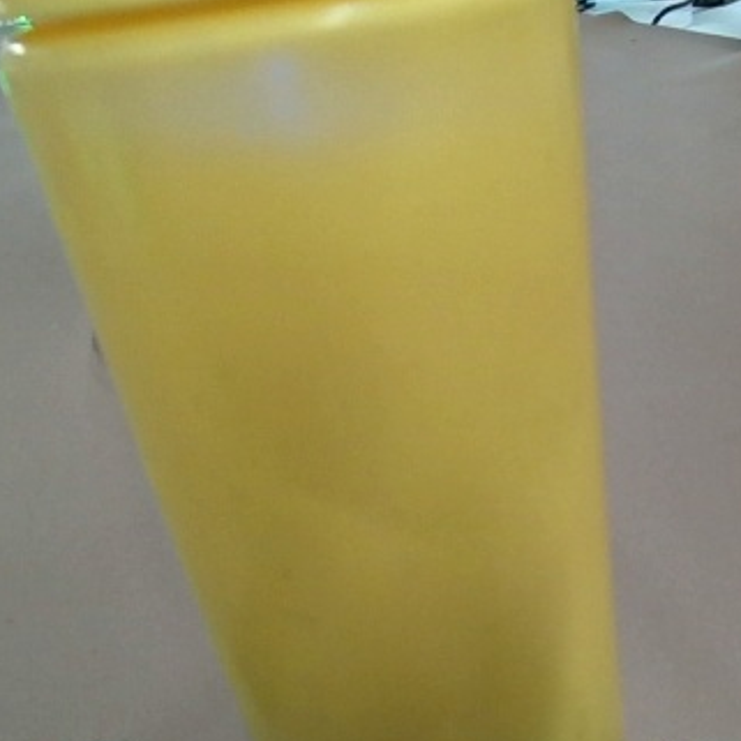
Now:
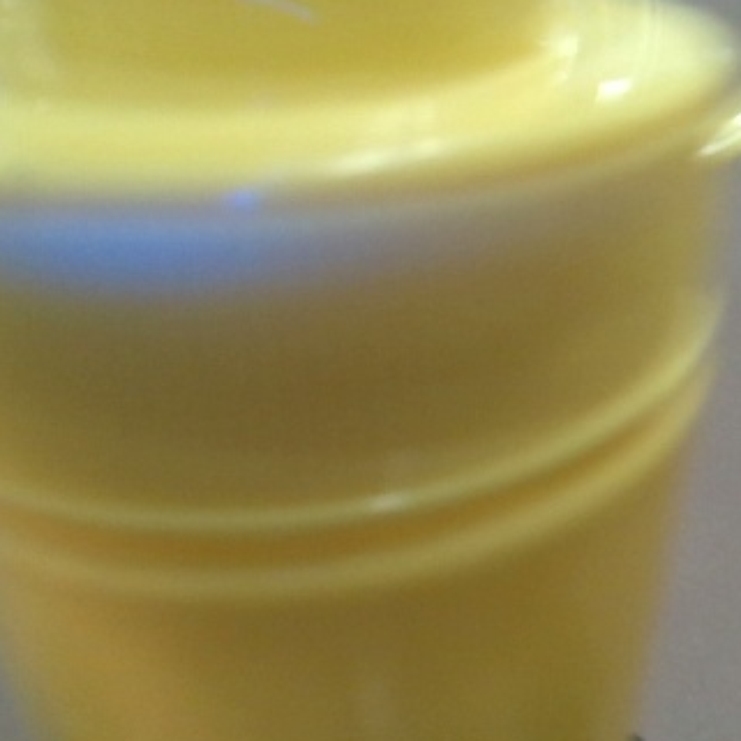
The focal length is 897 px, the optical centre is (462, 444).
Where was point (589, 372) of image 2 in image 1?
hidden
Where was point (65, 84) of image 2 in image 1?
hidden
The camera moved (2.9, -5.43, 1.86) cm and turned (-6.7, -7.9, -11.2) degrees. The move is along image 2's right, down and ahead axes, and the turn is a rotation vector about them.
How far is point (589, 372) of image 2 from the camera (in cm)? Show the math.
Match in image 1: hidden, so can't triangulate
Estimated depth ≈ 22.9 cm
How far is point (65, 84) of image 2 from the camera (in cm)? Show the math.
Match in image 1: hidden, so can't triangulate
Estimated depth ≈ 19.5 cm
